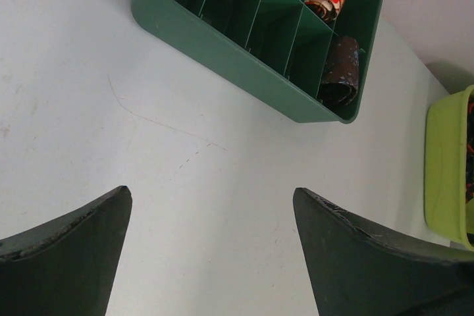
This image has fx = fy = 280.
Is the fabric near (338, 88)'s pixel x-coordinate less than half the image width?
no
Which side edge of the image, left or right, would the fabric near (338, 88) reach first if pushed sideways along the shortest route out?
right
